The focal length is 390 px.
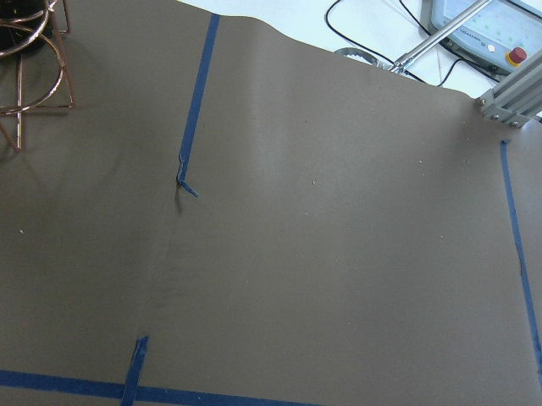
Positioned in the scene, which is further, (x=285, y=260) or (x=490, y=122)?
(x=490, y=122)

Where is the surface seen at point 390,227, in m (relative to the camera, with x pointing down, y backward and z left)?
(0.023, -0.415, -0.126)

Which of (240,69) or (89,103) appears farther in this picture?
(240,69)

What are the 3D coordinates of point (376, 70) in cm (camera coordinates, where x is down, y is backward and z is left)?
(-17.2, -50.2, -13.4)

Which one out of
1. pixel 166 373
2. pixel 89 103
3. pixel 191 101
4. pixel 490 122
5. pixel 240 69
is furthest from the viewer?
pixel 490 122

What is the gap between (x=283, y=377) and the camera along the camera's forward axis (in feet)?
1.062

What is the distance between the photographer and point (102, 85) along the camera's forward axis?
37.5 centimetres

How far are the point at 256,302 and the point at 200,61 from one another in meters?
0.259

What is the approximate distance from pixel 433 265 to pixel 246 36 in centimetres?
32.8

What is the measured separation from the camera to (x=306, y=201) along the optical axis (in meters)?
0.396

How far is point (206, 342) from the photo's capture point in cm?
31.6

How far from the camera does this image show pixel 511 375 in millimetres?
392

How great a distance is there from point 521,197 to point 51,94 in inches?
21.02

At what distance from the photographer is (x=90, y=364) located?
28.5 cm

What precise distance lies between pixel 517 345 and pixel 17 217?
1.594 feet

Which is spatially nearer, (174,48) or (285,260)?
(285,260)

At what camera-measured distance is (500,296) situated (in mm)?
425

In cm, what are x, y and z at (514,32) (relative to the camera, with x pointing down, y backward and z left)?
(-34.2, -77.3, -48.0)

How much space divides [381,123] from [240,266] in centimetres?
25.1

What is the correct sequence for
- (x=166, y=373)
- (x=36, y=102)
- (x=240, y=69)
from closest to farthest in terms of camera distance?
1. (x=166, y=373)
2. (x=36, y=102)
3. (x=240, y=69)

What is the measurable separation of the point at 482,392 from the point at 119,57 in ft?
1.580

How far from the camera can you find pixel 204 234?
350mm

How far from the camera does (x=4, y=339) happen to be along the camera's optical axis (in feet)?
0.902
